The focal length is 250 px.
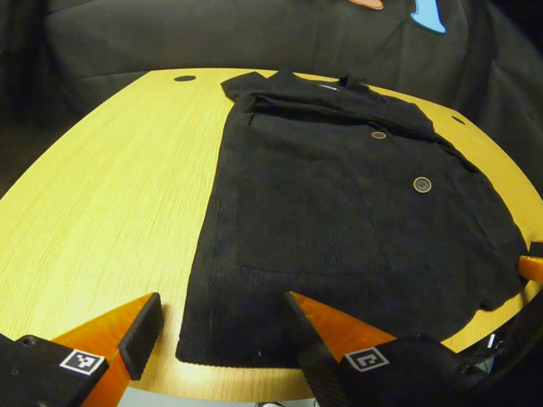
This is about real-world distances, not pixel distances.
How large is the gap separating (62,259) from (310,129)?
310mm

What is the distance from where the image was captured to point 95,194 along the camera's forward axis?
18.5 cm

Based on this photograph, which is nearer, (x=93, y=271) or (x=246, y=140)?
(x=93, y=271)

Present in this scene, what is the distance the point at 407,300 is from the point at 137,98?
50.8 cm

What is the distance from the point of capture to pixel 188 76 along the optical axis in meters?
0.488

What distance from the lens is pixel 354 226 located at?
187 mm

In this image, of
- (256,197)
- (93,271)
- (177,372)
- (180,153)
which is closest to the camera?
(177,372)

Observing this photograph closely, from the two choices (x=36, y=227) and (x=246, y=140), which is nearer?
(x=36, y=227)

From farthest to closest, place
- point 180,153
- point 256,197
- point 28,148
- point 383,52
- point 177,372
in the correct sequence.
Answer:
point 383,52
point 28,148
point 180,153
point 256,197
point 177,372

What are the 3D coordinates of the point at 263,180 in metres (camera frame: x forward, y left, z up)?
(0.214, 0.006, 0.023)

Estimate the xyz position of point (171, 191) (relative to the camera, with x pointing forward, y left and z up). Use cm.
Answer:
(20.3, 8.7, 1.2)

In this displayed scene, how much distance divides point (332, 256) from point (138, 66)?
0.795 meters

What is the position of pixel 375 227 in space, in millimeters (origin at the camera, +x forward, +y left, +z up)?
(190, -87, -22)

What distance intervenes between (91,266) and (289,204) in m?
0.163

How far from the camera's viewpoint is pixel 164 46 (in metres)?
0.535

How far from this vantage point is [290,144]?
26.4cm

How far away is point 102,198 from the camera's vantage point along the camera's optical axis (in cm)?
18.3

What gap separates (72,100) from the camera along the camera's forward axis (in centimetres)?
58.6

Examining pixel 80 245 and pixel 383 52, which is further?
pixel 383 52

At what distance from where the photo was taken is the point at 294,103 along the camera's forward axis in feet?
1.003

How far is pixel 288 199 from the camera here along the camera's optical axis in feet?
0.661

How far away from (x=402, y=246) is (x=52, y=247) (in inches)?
11.16

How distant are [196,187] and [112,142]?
0.502ft
